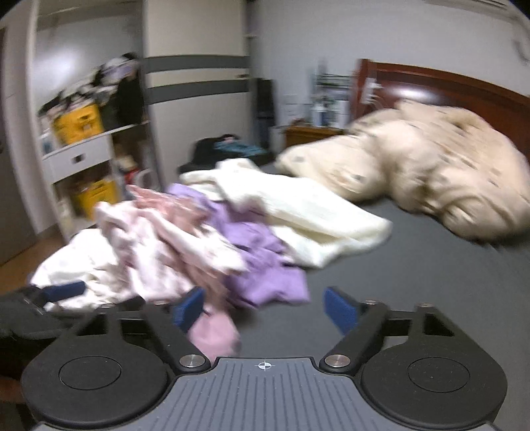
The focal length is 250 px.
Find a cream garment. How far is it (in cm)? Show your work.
Pixel: (319, 226)
Edges: (208, 170), (360, 252)
Span in the image = √((360 − 208)² + (252 − 170)²) = 173 px
Physical span ≈ 32.0 cm
Distance from the camera = focal length × physical span ÷ span in the image = 250 × 32.0 ÷ 173 = 46.2 cm
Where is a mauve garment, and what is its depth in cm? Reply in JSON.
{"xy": [269, 278], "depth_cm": 35.5}
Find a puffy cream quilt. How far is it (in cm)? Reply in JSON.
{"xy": [439, 160], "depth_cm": 48.7}
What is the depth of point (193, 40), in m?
1.431
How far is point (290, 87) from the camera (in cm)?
195.9
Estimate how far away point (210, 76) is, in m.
1.659
